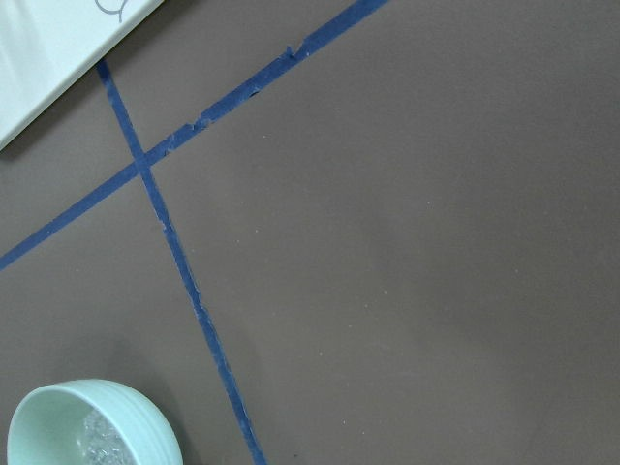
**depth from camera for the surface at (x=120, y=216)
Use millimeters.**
319mm

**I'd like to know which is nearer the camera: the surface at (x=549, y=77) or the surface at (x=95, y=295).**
the surface at (x=549, y=77)

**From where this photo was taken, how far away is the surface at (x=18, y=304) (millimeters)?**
380mm

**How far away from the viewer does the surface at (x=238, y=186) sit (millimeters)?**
274mm

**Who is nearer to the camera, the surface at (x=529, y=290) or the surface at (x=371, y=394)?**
the surface at (x=529, y=290)

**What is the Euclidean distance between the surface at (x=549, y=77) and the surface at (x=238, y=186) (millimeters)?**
173mm

